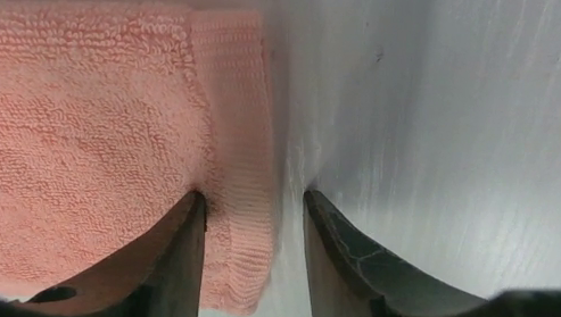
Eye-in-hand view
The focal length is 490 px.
### how far is it the spot at (96, 19) to the hem at (240, 155)
[metres] A rough figure will do. Return JSON.
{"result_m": 0.05}

### Where along the depth axis is the hem at (240, 155), counting from the camera in metres? A rough figure will do. Return JSON.
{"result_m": 0.14}

### how far away is the spot at (18, 121) from the camera in this shot
[metres] A rough figure will do. Return JSON.
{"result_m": 0.13}

